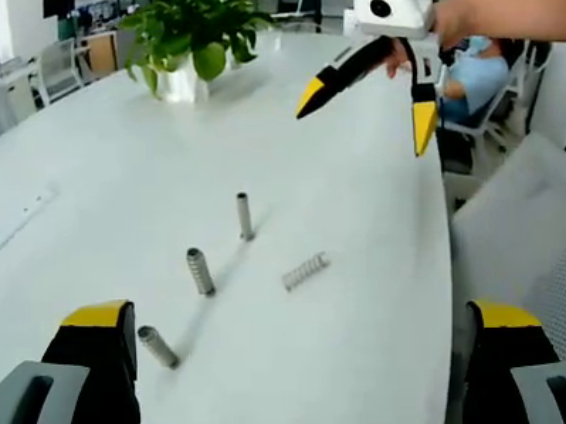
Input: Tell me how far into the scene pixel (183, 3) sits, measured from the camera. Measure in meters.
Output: Roughly 0.503 meters
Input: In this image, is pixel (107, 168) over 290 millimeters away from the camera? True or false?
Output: True
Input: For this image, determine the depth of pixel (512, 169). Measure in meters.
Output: Roughly 0.254 meters
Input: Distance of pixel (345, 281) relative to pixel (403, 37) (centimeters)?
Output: Roughly 25.8 centimeters
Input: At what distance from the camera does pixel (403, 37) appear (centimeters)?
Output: Roughly 25.5 centimeters
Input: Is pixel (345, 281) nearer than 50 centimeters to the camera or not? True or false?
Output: True
